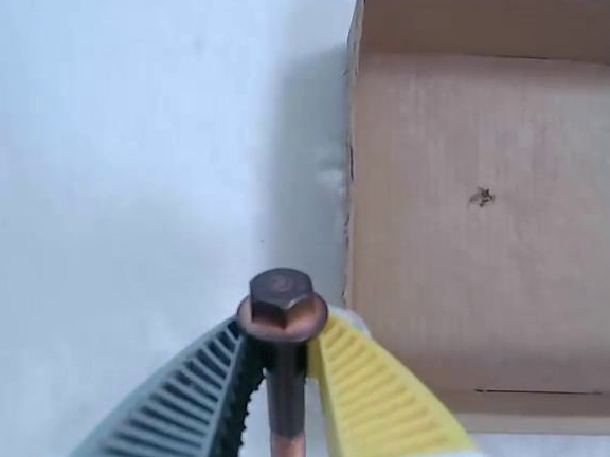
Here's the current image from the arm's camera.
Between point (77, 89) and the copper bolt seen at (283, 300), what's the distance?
160mm

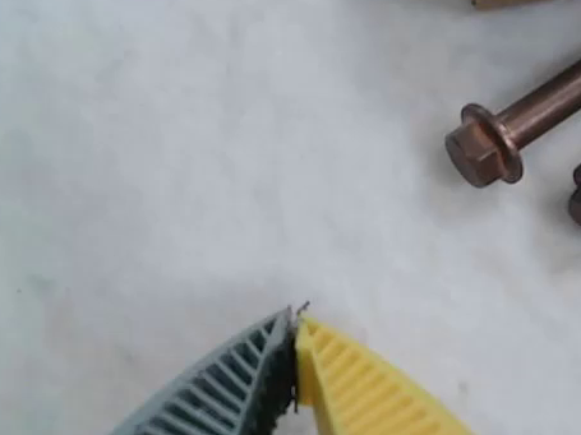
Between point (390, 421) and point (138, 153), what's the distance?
107mm

